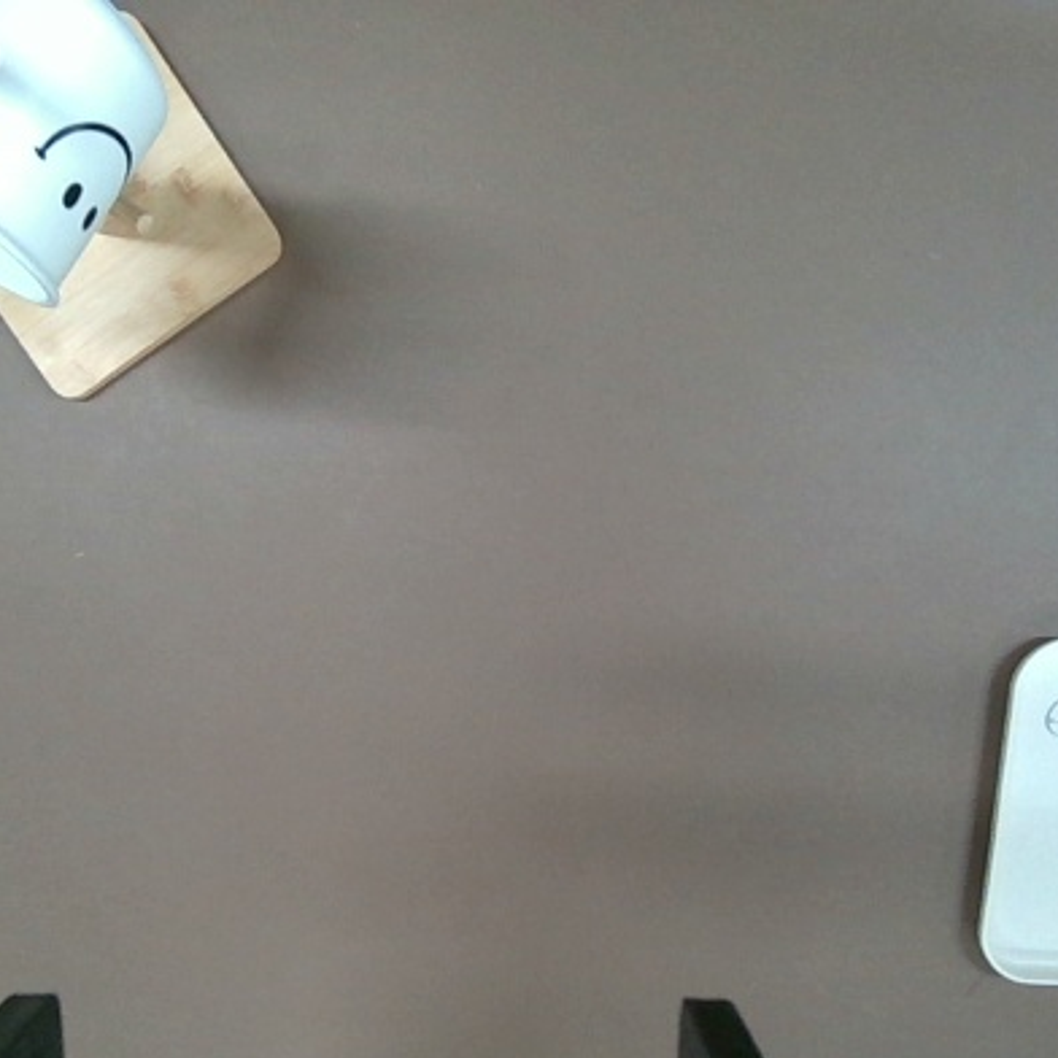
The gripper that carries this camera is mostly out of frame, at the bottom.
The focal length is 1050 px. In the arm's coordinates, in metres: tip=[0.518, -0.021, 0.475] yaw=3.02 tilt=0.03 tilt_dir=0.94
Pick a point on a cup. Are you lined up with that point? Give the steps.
Cup: at (6, 163)
Going straight down, the gripper lands at: (432, 674)
Error right in the image: about -0.122 m
Error up in the image: about 0.202 m
Image right, in the arm's axes = (cos(yaw), sin(yaw)) = (cos(3.02), sin(3.02)) = (-0.993, 0.121)
Image up, in the arm's axes = (-sin(yaw), cos(yaw)) = (-0.121, -0.993)
Move = error right * image right + error up * image up = -0.122 * (-0.993, 0.121) + 0.202 * (-0.121, -0.993) = (0.097, -0.215) m
Goal = tip + move = (0.518, -0.021) + (0.097, -0.215) = (0.615, -0.236) m
Distance to move = sqrt(0.097^2 + (-0.215)^2) = 0.236 m
Lined up (within 0.02 m)? 0.236 >= 0.02, so no
